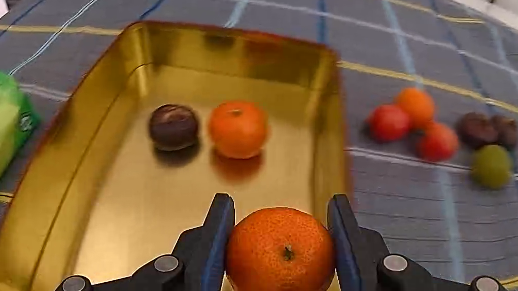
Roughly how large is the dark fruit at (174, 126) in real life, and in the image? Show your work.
True size ~ 3.4 cm
Opposite edges: (174, 104), (174, 152)
Size in pixels = 152 - 104 = 48 px
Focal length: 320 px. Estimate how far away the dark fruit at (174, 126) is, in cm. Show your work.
Depth = focal length * true size / size in pixels = 320 * 3.4 / 48 = 22.7 cm
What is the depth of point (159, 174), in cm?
20.5
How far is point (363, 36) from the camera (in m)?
0.369
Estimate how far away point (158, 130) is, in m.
0.204
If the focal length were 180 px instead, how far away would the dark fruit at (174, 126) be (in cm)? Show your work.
Depth = focal length * true size / size in pixels = 180 * 3.4 / 48 = 12.8 cm
